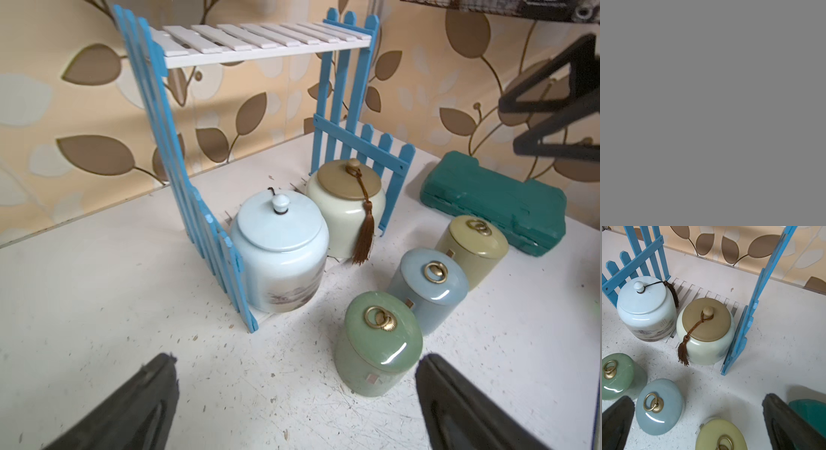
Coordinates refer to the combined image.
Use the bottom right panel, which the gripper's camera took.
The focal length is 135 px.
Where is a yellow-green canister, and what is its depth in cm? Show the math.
Location: (721, 435)
Edges: (698, 433), (741, 433)
Size in the image = 741 − 698 = 43 px
Actual size ≈ 6.7 cm
Depth = focal length × actual size ÷ size in the image = 135 × 6.7 ÷ 43 = 21.0 cm
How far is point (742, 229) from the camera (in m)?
0.43
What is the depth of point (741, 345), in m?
0.23
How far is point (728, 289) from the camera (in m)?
0.48
